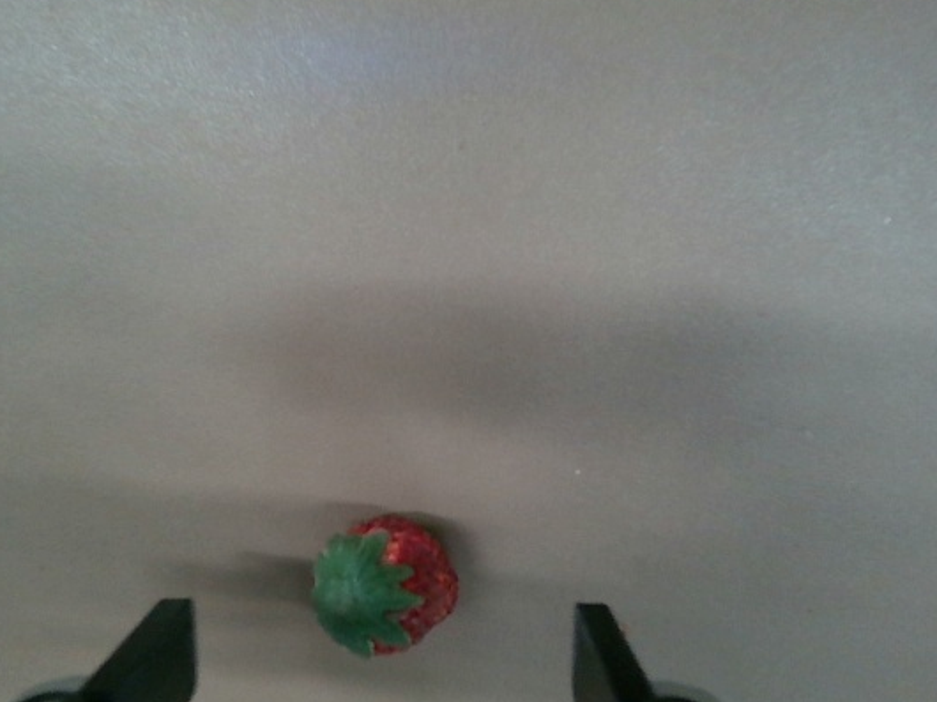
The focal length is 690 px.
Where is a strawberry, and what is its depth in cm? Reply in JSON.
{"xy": [386, 582], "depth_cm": 15.8}
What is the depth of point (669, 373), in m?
0.173
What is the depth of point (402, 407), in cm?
17.3
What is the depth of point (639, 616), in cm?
19.0
